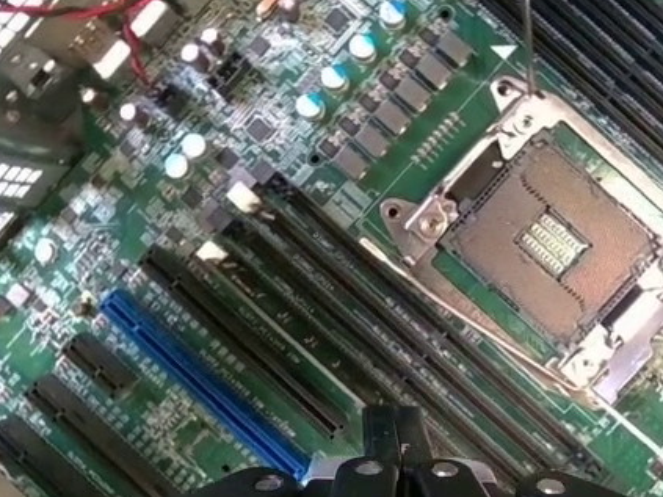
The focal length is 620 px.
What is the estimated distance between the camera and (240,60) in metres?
0.20

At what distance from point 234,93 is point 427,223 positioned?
8.1 cm

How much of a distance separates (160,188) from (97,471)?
0.341 ft

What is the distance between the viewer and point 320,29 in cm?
21.3

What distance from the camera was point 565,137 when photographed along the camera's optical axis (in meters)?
0.21

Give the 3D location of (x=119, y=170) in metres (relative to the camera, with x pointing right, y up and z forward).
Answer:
(-0.075, 0.028, 0.220)

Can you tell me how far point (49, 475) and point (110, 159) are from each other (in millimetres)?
113

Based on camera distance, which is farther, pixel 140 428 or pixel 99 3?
pixel 140 428

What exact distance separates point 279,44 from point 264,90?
17 millimetres

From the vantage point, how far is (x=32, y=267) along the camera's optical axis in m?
0.22

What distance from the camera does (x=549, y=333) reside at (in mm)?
206

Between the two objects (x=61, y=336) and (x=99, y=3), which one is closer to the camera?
(x=99, y=3)

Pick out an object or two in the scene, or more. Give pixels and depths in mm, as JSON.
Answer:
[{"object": "motherboard", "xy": [361, 118], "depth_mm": 212}]

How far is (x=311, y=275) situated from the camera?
0.700ft

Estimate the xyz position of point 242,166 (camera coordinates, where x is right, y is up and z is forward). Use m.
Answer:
(-0.030, 0.028, 0.211)

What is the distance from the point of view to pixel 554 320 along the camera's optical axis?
0.21 m

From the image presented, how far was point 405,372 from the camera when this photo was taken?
0.21 meters
